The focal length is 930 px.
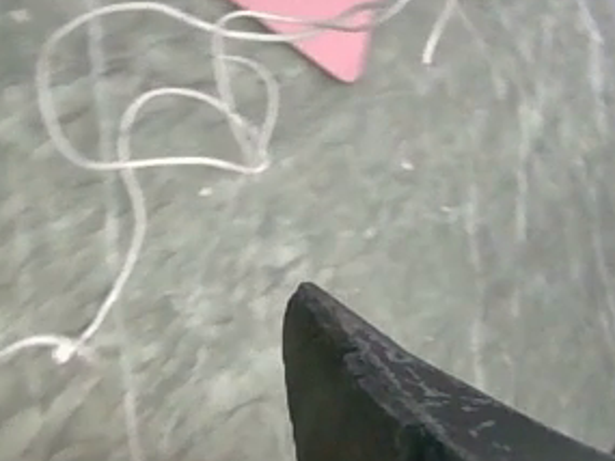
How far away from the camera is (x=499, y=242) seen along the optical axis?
54.0 cm

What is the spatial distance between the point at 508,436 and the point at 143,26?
1.071ft

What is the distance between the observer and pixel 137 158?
0.377 meters

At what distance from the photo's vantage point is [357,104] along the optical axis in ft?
1.558

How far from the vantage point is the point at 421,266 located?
0.492 m

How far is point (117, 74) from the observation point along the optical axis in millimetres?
375

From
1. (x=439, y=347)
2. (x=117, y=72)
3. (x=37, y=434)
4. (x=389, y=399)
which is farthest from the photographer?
(x=439, y=347)

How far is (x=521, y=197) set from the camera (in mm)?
561

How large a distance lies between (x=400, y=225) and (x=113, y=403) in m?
0.190

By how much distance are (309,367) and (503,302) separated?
42.0 centimetres

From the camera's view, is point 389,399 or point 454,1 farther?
point 454,1

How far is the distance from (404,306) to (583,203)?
182 millimetres

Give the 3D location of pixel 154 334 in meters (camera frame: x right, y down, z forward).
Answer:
(-0.062, 0.042, 0.371)

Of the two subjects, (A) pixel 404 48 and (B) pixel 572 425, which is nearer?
(A) pixel 404 48

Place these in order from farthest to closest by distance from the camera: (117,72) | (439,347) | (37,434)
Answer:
(439,347) > (117,72) > (37,434)

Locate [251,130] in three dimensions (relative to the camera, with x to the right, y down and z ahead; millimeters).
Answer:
(-26, -45, 423)

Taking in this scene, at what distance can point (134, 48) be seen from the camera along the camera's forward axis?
1.256 feet

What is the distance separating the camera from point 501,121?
0.559m

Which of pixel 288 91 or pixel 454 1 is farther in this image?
pixel 454 1

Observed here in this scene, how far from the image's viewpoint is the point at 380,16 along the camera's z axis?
497 mm

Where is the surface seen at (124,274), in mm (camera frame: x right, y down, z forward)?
(-73, 18, 365)

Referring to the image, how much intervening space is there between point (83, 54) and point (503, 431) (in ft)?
0.999

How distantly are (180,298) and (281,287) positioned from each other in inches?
2.23
